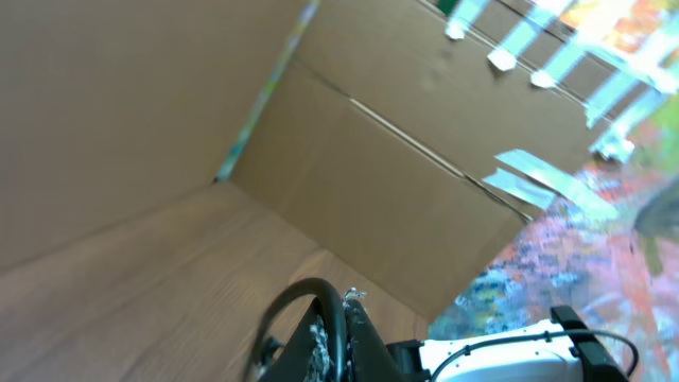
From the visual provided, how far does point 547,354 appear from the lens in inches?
16.04

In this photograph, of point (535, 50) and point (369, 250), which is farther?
point (369, 250)

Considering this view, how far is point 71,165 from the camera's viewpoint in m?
0.554

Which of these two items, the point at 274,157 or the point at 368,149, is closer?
the point at 368,149

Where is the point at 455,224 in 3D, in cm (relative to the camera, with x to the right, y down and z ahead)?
(33.4, 9.5, 100.0)

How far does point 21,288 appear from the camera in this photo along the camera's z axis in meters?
0.544

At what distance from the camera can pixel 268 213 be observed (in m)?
1.116

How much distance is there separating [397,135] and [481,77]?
25.9cm

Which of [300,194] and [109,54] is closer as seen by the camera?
[109,54]

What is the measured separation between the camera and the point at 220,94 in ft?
2.724

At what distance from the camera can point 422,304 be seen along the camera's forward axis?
3.596 feet

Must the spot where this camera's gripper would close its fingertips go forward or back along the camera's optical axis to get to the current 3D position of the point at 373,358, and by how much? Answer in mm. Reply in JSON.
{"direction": "back", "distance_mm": 34}

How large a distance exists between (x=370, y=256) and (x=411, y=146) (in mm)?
366

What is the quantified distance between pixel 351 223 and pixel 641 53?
2.729ft

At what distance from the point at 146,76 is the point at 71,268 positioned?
0.369 meters

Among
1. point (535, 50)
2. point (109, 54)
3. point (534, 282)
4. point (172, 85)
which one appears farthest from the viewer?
point (534, 282)

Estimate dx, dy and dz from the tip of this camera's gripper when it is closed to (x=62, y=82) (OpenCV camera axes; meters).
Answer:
(-0.376, -0.182, 0.366)

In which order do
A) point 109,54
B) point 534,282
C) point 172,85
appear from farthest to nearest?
point 534,282, point 172,85, point 109,54

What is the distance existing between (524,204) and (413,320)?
0.474 metres

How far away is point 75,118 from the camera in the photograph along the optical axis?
51.2 centimetres

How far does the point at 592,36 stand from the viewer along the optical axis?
0.798 metres

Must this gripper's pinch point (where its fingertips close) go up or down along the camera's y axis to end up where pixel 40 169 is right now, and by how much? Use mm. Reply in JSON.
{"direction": "up", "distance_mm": 67}

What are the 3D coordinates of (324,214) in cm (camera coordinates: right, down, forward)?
(-5.3, 7.3, 109.6)

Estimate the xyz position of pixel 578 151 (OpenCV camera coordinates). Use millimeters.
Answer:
(607, -103, 871)

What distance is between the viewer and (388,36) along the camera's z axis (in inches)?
35.84

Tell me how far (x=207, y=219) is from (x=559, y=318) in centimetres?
81.0

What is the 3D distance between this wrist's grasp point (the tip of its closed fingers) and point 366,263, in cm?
103.1
